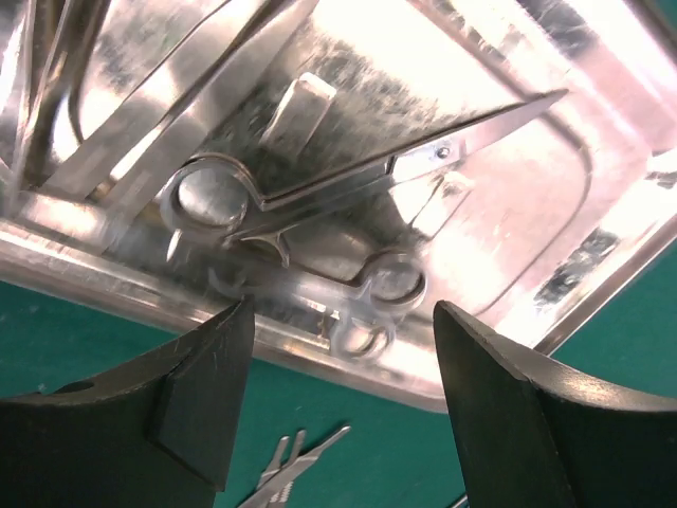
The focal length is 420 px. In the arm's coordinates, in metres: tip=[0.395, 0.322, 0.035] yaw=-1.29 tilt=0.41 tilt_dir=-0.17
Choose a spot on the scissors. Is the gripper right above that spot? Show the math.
Scissors: at (353, 301)
Going straight down, the gripper lands at: (336, 286)
Offset right in the picture: about 0.008 m
Offset up in the picture: about -0.009 m
Picture right, in the arm's axes = (cos(yaw), sin(yaw)) = (cos(-1.29), sin(-1.29)) = (0.277, -0.961)
Picture up, in the arm's axes = (-sin(yaw), cos(yaw)) = (0.961, 0.277)
Move = offset right * picture right + offset up * picture up = 0.008 * (0.277, -0.961) + (-0.009) * (0.961, 0.277) = (-0.006, -0.010) m
Goal = tip + move = (0.395, 0.322) + (-0.006, -0.010) = (0.389, 0.312) m
Distance to move = sqrt((-0.006)^2 + (-0.010)^2) = 0.012 m
Lined up (within 0.02 m)? 0.012 < 0.02, so yes
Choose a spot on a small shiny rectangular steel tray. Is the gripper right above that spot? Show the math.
Small shiny rectangular steel tray: at (527, 232)
Going straight down, the gripper lands at: (336, 286)
Offset right in the picture: about 0.078 m
Offset up in the picture: about 0.016 m
Picture right, in the arm's axes = (cos(yaw), sin(yaw)) = (cos(-1.29), sin(-1.29)) = (0.277, -0.961)
Picture up, in the arm's axes = (-sin(yaw), cos(yaw)) = (0.961, 0.277)
Move = offset right * picture right + offset up * picture up = 0.078 * (0.277, -0.961) + 0.016 * (0.961, 0.277) = (0.037, -0.071) m
Goal = tip + move = (0.395, 0.322) + (0.037, -0.071) = (0.432, 0.251) m
Distance to move = sqrt(0.037^2 + (-0.071)^2) = 0.080 m
Lined up (within 0.02 m)? 0.080 >= 0.02, so no
